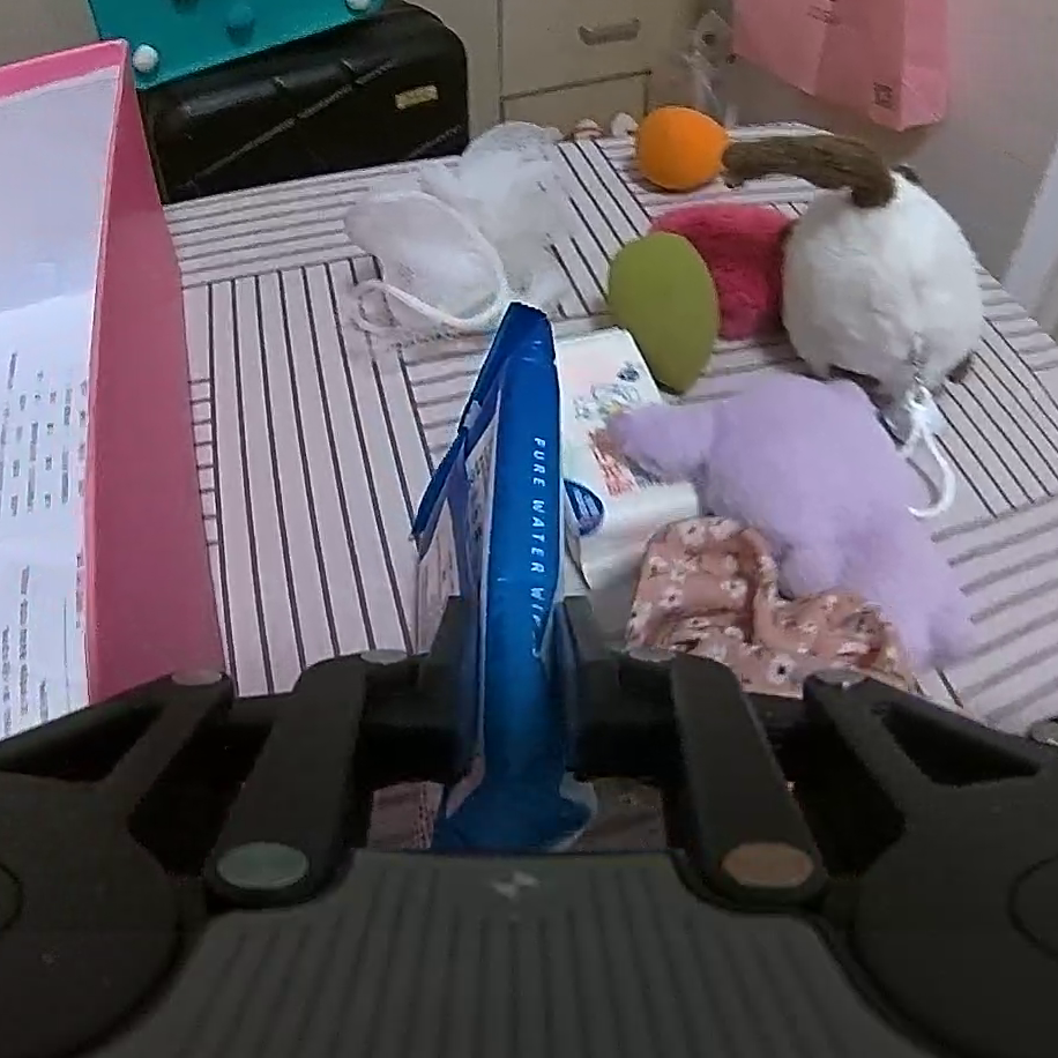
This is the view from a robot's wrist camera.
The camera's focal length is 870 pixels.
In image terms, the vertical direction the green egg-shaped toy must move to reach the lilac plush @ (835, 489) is down.
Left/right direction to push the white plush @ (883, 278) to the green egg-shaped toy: left.
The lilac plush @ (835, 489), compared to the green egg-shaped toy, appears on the right side in the image.
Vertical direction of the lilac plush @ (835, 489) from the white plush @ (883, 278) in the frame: down
